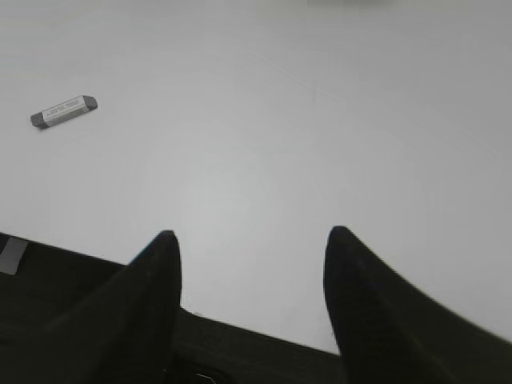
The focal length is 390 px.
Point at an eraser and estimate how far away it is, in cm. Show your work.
Location: (65, 110)
Edges: (32, 125), (95, 99)
Size in the image = sqrt((95 - 32)^2 + (125 - 99)^2) = 68 px
Physical size ≈ 6.8 cm
Distance from the camera = focal length * physical size / size in the image = 390 * 6.8 / 68 = 39.0 cm
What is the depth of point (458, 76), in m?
0.408
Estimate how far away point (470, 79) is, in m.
0.405
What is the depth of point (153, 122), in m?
0.412
